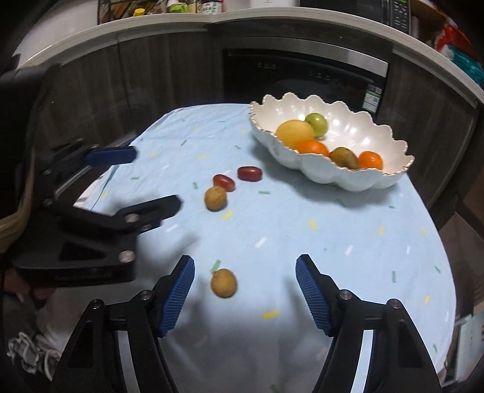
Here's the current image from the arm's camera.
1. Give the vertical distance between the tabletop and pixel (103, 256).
8.6 centimetres
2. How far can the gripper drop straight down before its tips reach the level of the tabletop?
3.6 centimetres
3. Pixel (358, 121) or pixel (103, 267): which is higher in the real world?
pixel (103, 267)
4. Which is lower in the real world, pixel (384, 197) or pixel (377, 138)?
pixel (384, 197)
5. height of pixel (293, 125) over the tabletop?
5.6 centimetres
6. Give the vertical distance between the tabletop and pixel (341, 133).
1.7 centimetres
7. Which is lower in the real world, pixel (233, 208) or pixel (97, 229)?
pixel (233, 208)
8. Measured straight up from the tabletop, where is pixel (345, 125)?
3.2 centimetres
